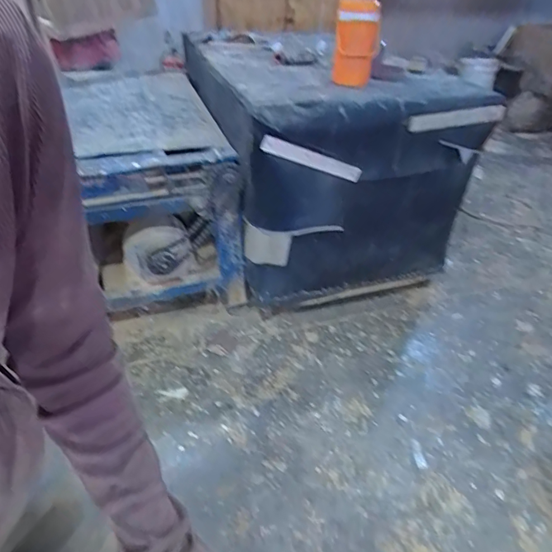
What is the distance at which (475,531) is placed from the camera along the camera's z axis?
1.075m

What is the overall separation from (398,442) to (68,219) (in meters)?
1.245

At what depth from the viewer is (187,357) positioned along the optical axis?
1.499m

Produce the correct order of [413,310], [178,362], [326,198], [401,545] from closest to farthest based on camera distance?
[401,545], [326,198], [178,362], [413,310]

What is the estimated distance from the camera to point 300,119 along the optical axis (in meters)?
1.199

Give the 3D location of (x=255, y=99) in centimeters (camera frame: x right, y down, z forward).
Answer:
(-6.1, -51.4, 122.5)

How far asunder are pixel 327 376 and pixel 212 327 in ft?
1.630

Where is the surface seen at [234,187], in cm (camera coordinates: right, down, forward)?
(-13.5, -28.6, 135.8)

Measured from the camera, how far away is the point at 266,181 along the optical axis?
1.264 m

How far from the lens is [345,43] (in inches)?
55.99

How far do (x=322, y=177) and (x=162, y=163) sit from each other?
48.5 centimetres

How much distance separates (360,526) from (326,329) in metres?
0.686

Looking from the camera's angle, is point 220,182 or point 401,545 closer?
point 401,545

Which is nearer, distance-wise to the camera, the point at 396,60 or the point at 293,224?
the point at 293,224

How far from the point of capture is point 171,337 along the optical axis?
5.056 feet

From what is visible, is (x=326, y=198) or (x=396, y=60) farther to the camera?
(x=396, y=60)

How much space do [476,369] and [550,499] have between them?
0.436m

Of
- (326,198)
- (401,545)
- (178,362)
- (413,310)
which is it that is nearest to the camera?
(401,545)

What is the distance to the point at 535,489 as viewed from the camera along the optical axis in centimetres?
116.6

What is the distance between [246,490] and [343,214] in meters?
0.885

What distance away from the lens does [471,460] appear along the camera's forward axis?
122.5 centimetres

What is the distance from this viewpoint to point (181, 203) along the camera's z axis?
1335 millimetres

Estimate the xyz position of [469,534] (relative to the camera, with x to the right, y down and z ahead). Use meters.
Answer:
(0.491, 0.659, 1.069)
